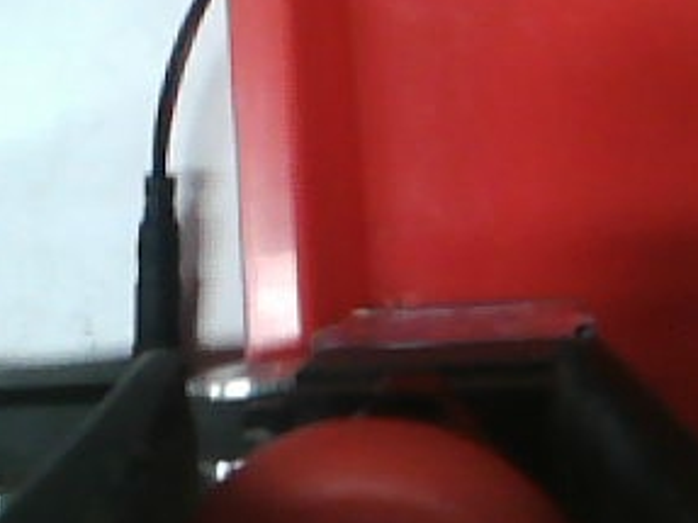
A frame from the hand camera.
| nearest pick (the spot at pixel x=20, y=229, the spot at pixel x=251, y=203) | the spot at pixel x=251, y=203 |
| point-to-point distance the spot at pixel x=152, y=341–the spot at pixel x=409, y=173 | 67 mm |
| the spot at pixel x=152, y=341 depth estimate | 264 mm |
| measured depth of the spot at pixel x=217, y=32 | 271 mm |
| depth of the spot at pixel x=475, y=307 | 252 mm |
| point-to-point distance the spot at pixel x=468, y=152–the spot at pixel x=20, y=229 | 104 mm |
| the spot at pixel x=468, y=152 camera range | 266 mm |
